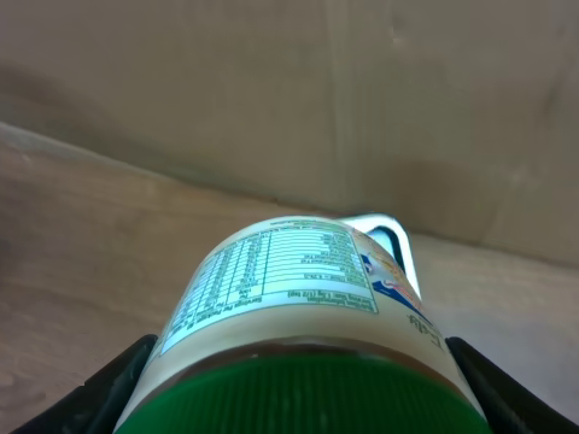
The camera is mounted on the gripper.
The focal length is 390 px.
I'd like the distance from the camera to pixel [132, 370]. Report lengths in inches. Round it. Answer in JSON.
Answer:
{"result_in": 3}
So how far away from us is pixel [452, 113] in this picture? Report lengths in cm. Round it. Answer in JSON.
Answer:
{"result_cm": 27}
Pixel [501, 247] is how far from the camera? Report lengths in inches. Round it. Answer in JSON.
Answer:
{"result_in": 15}
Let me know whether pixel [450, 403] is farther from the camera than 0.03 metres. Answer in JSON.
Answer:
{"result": true}
